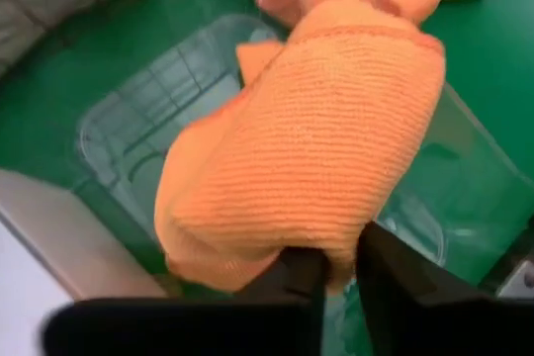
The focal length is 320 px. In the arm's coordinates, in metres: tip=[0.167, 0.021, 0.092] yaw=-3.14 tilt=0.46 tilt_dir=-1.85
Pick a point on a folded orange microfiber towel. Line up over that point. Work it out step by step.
Folded orange microfiber towel: at (303, 148)
Going straight down, the gripper lands at: (340, 233)
Gap right in the image ≈ -0.016 m
Gap up in the image ≈ 0.025 m
Image right, in the arm's axes = (cos(yaw), sin(yaw)) = (cos(-3.14), sin(-3.14)) = (-1.000, -0.002)
Image up, in the arm's axes = (-sin(yaw), cos(yaw)) = (0.002, -1.000)
Move = gap right × image right + gap up × image up = -0.016 × (-1.000, -0.002) + 0.025 × (0.002, -1.000) = (0.016, -0.025) m
Goal = tip + move = (0.167, 0.021) + (0.016, -0.025) = (0.183, -0.004) m
Length of the move = √(0.016² + (-0.025)²) = 0.030 m
Lined up to begin with (within 0.02 m)? 0.030 ≥ 0.02, so no
